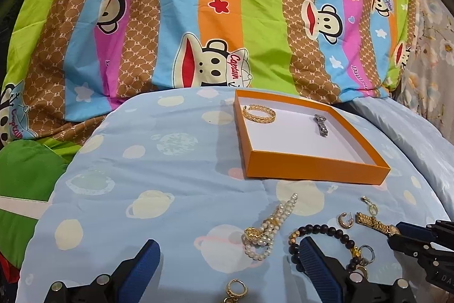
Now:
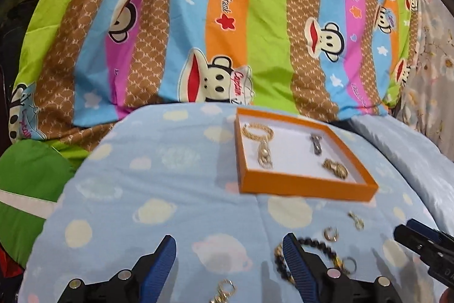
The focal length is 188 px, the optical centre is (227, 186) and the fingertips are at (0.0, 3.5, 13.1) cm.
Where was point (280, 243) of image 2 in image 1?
[293, 233]
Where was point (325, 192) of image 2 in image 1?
[335, 174]
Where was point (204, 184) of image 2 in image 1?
[204, 171]
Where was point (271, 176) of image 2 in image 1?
[278, 157]
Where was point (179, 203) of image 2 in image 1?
[177, 193]
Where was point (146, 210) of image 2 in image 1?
[141, 204]
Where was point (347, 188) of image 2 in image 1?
[358, 170]
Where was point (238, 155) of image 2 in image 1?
[241, 137]
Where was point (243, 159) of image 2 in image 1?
[247, 140]
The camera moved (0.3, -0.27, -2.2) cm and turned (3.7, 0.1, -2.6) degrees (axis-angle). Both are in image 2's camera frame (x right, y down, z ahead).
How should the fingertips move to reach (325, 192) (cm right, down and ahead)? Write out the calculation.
Same point in image 1: (335, 174)
Lens distortion: too large to triangulate
Depth ≈ 21.4 cm
Right of the camera ≈ 12.3 cm
Down from the camera ≈ 0.8 cm
Offset = (right, down, depth) - fingertips = (12.3, 0.8, 21.4) - (0.0, 3.5, 13.1) = (12.3, -2.7, 8.3) cm
Between the fingers? no
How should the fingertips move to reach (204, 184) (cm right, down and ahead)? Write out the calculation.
Same point in image 1: (204, 171)
Lens distortion: small
Corrected for the turn = (204, 171) rotated by (-3.7, -0.1, 2.6) degrees = (204, 182)
Disparity in y = 182 - 184 = -2 px, too small to triangulate
Depth ≈ 21.8 cm
Right of the camera = (x - centre x) * depth / focal length = (204 - 227) * 21.8 / 188 = -2.7 cm
Down from the camera = (y - centre y) * depth / focal length = (184 - 186) * 21.8 / 188 = -0.2 cm
Offset = (right, down, depth) - fingertips = (-2.7, -0.2, 21.8) - (0.0, 3.5, 13.1) = (-2.7, -3.7, 8.7) cm
Between the fingers? no
